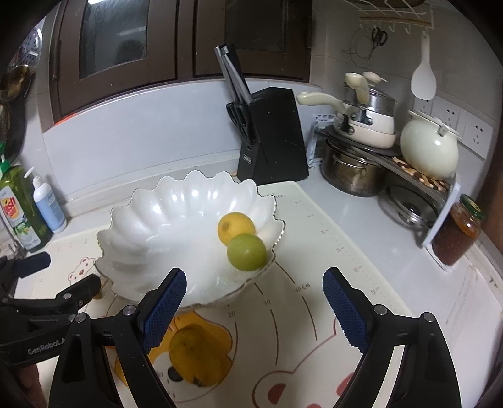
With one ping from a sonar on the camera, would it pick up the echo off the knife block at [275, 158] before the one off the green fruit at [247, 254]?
no

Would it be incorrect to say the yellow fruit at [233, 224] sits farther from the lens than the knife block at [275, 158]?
yes

